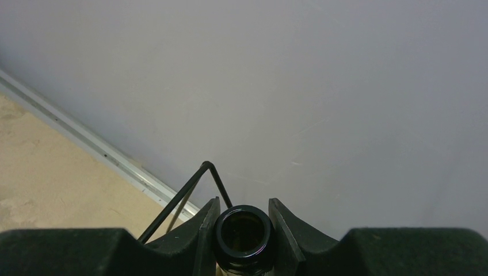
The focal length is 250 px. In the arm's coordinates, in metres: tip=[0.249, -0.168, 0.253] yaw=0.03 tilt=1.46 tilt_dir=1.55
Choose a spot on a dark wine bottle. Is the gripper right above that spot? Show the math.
Dark wine bottle: at (244, 233)
Where the gripper would land: below the picture
Gap right in the picture: about -0.006 m
Gap up in the picture: about -0.024 m (measured in the arm's xy plane; from this camera angle, the point appears above the landing spot)
Picture right, in the arm's axes = (cos(yaw), sin(yaw)) = (cos(0.03), sin(0.03)) = (1.000, 0.030)
Picture up, in the arm's axes = (-sin(yaw), cos(yaw)) = (-0.030, 1.000)
Move = gap right * picture right + gap up * picture up = -0.006 * (1.000, 0.030) + (-0.024) * (-0.030, 1.000) = (-0.005, -0.024) m
Goal = tip + move = (0.249, -0.168) + (-0.005, -0.024) = (0.244, -0.192) m
Length of the move = sqrt((-0.005)^2 + (-0.024)^2) = 0.025 m
Lined up (within 0.02 m)? 0.025 >= 0.02, so no
